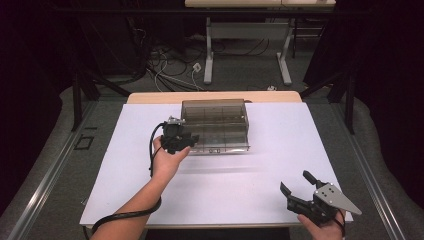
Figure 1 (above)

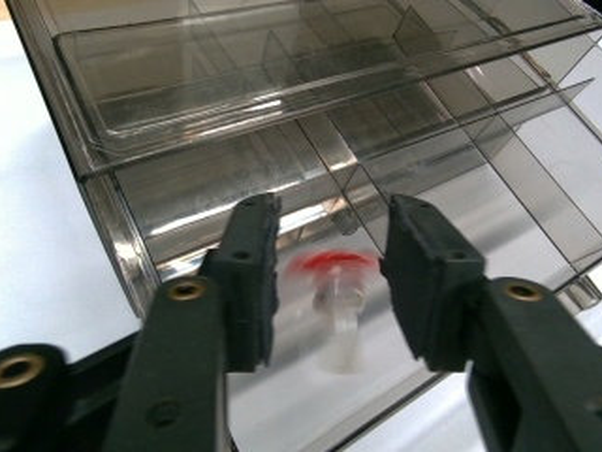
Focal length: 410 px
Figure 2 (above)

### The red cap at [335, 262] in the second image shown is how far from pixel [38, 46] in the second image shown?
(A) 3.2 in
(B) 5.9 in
B

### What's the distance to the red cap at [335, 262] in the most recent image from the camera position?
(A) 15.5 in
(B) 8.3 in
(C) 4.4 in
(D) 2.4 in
B

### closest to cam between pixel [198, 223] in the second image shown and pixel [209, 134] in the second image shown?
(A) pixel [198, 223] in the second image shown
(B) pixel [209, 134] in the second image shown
B

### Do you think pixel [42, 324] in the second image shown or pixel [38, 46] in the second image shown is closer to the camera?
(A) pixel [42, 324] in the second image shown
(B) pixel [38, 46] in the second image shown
B

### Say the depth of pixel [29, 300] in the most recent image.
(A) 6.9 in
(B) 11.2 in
A

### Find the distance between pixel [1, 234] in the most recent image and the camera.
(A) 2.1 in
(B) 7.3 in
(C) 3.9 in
B

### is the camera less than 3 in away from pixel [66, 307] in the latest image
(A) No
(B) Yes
A

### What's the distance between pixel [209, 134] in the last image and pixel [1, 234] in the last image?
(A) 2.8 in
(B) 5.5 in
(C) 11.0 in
B

